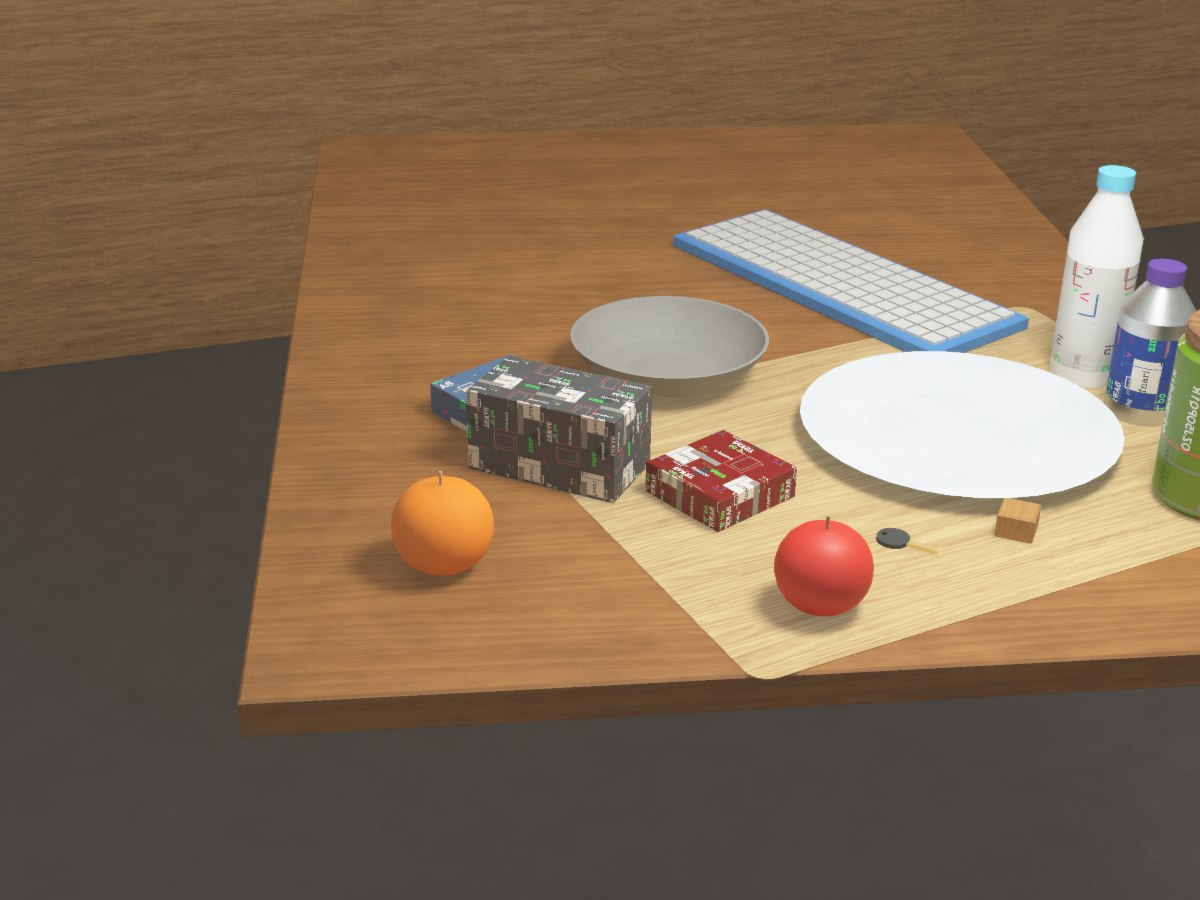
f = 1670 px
Query: Distance of pixel <1091, 232> from the lens, in m?
Result: Around 1.40 meters
Query: Verify: the plate at <962, 424> has smaller depth from the camera than pixel <131, 254>.
Result: Yes
Query: How much distance separates the camera from the bottle at <1148, 345>, in m?
Result: Around 1.35 meters
